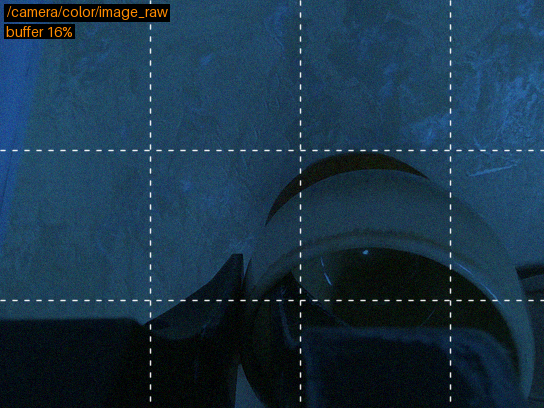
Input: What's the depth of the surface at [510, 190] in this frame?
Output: 0.173 meters.
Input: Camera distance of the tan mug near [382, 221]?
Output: 0.092 meters.
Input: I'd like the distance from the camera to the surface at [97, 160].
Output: 0.220 meters.
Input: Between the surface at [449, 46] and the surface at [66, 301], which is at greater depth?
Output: The surface at [66, 301].
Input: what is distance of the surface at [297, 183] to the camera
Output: 0.184 meters.
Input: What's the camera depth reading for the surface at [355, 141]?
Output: 0.184 meters.
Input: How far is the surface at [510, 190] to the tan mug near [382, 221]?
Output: 0.125 meters.
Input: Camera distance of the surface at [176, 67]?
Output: 0.196 meters.
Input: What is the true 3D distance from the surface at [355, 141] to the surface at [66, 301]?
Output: 0.240 meters.
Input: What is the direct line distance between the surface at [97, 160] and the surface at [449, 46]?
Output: 0.220 meters.
